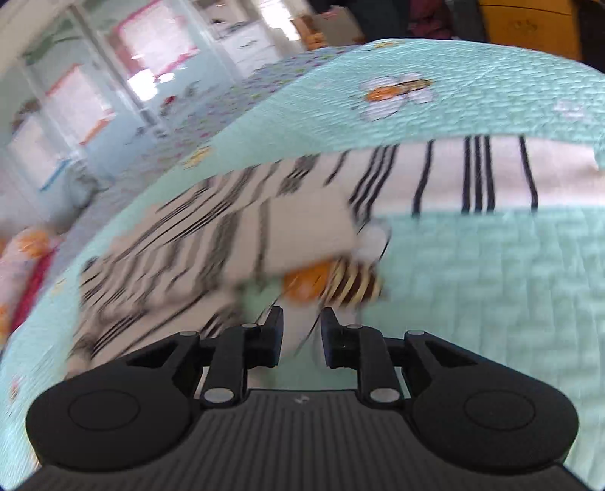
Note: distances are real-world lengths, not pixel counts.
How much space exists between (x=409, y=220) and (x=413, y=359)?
0.119m

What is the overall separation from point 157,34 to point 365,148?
87.87 inches

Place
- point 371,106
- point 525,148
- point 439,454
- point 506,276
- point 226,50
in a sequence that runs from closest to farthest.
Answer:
point 439,454, point 506,276, point 525,148, point 371,106, point 226,50

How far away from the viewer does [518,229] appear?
0.129 meters

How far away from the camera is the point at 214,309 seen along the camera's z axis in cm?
19.4

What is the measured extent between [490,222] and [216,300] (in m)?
0.196

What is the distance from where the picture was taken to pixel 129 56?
4.756 feet

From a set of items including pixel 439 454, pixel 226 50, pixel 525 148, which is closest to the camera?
pixel 439 454

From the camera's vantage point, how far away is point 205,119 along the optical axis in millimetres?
865

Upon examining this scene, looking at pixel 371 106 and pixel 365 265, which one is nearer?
pixel 365 265

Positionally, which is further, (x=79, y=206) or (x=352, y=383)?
(x=79, y=206)

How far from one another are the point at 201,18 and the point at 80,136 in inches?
52.25

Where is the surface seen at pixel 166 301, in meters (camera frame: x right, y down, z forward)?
(-0.115, 0.045, 0.212)

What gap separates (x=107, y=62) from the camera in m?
1.393

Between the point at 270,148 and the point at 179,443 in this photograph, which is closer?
the point at 179,443

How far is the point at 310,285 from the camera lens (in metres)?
0.176

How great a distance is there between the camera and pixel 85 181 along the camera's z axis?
180.3 centimetres

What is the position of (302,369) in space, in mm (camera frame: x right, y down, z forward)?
(-1, 66, 140)

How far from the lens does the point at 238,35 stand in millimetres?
1686

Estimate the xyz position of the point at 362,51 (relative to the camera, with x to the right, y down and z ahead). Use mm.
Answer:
(144, -481, 565)

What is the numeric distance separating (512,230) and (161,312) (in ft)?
0.841

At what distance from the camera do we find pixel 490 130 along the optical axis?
19.1cm

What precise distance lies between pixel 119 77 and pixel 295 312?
92.73 inches
